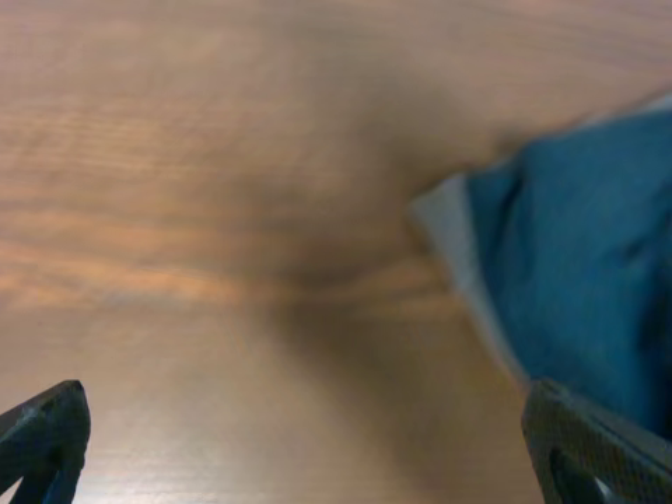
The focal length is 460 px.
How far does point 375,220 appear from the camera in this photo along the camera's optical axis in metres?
0.277

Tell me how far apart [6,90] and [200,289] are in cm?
18.2

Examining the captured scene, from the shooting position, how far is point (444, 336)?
0.259m

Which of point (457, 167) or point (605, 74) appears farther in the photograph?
point (605, 74)

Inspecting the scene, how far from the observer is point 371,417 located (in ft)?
0.785

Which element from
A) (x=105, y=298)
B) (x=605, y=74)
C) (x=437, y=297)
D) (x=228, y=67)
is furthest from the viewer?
(x=605, y=74)

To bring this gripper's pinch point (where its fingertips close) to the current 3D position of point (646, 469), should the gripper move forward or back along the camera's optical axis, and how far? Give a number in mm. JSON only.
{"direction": "back", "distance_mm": 28}

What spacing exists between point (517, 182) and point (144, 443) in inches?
9.93

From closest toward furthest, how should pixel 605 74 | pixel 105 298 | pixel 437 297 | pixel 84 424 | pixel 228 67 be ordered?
pixel 84 424
pixel 105 298
pixel 437 297
pixel 228 67
pixel 605 74

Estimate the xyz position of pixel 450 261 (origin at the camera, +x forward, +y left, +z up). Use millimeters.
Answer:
(269, -65, -5)

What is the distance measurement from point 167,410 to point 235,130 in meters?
0.169

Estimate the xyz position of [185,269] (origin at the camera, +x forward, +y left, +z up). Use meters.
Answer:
(0.250, 0.085, -0.010)

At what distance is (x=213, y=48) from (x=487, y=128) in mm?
192

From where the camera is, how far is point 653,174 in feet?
0.964

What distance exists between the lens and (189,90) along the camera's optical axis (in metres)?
0.287

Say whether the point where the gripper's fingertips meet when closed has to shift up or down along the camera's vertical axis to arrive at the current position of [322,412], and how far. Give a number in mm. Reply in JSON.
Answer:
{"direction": "down", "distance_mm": 49}

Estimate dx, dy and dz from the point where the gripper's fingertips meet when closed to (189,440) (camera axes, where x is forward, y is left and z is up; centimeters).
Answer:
(12.7, 6.6, -6.0)

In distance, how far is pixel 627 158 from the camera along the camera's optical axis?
295 mm

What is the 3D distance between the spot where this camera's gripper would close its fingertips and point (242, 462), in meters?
0.151

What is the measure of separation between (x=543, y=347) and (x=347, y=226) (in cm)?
12.7

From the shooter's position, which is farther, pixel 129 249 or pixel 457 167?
pixel 457 167

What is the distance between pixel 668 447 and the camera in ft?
0.226

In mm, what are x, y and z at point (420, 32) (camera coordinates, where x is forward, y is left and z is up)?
(330, -60, 158)

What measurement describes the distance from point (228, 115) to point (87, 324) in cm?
15.1

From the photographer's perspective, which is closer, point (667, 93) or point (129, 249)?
point (129, 249)

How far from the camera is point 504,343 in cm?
25.5

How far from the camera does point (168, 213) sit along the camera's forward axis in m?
0.259
